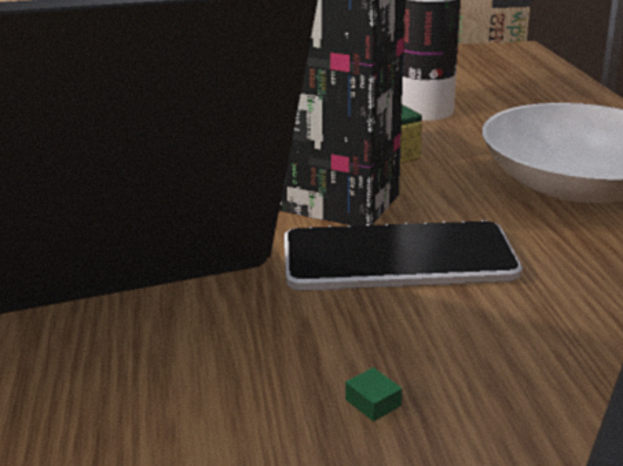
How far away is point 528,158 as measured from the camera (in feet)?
2.326

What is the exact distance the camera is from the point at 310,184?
619mm

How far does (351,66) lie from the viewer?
56.3cm

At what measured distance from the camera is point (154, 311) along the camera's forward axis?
0.525 metres

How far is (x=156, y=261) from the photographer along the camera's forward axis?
53.1cm

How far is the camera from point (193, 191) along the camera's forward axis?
1.589ft

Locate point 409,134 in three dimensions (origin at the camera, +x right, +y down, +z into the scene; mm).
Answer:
(82, -83, 709)

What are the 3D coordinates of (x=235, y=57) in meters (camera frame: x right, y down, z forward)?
(-0.036, -0.084, 0.407)

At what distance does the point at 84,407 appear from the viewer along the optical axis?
0.448m

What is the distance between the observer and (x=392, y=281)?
54.1 centimetres
